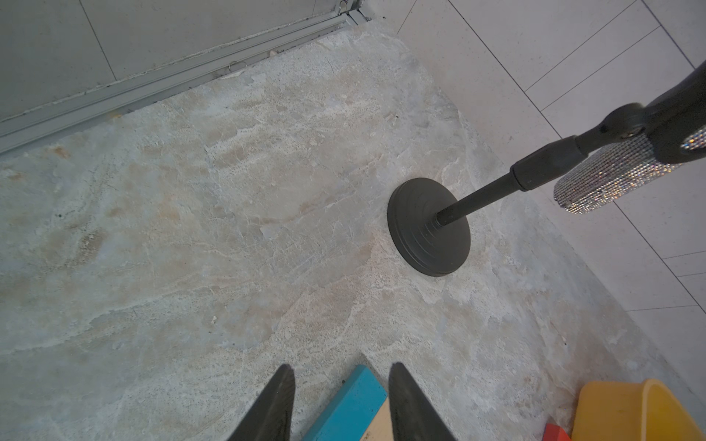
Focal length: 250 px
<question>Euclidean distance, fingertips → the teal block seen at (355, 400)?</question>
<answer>about 11.9 cm</answer>
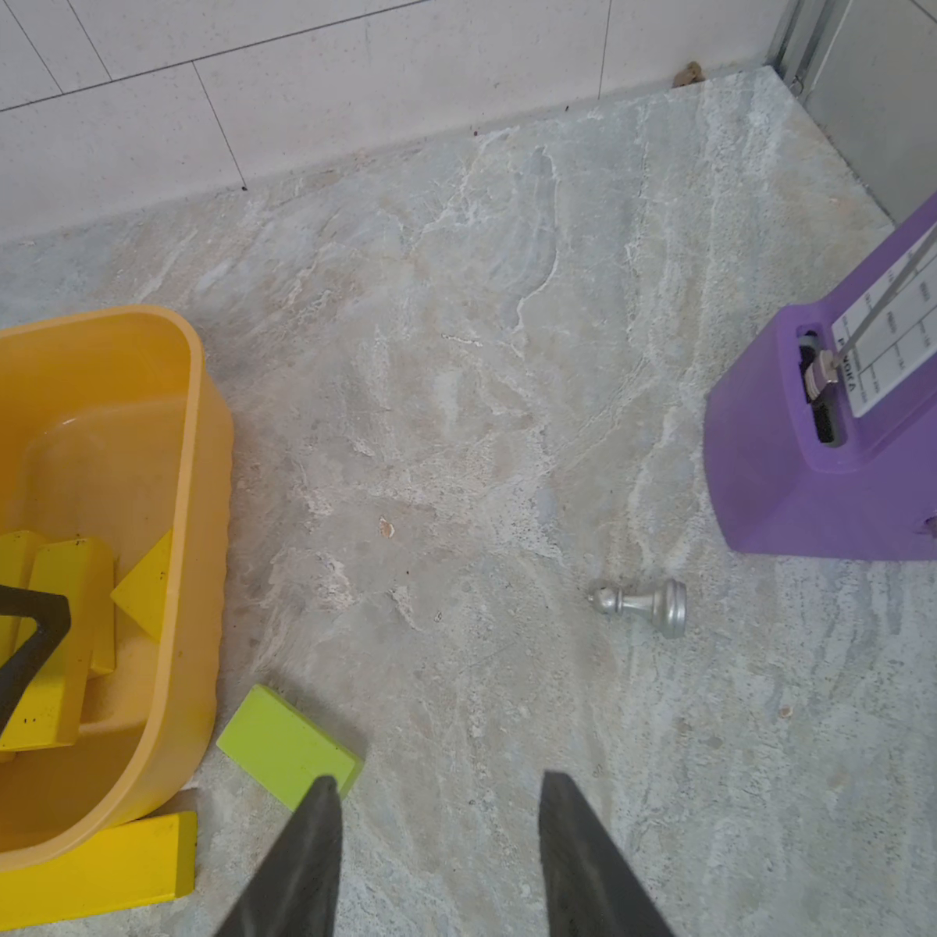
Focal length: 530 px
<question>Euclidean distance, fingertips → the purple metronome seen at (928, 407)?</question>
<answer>about 19.5 cm</answer>
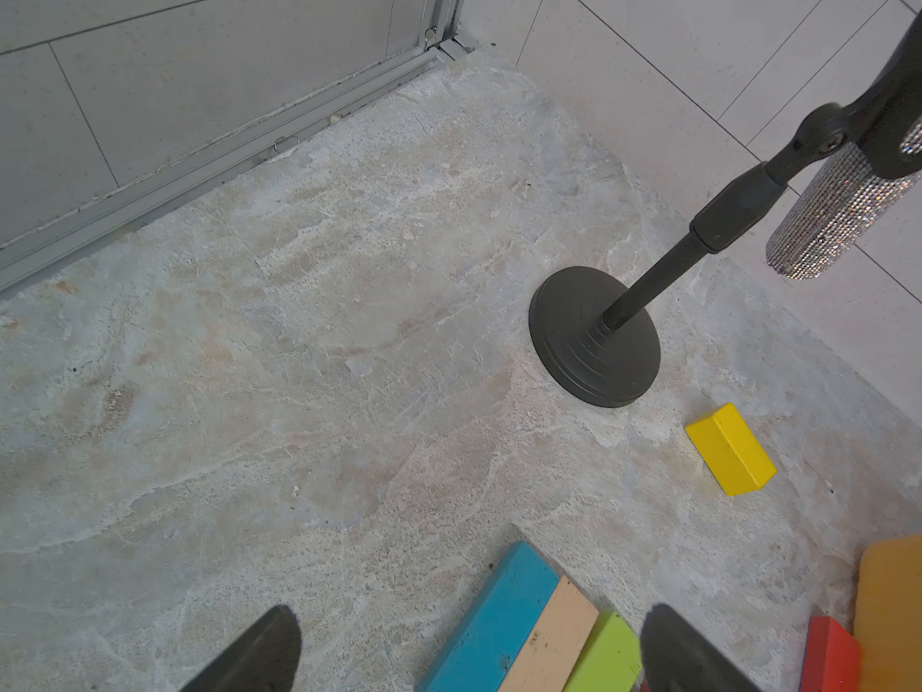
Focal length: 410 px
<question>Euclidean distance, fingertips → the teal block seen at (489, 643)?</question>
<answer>about 12.7 cm</answer>
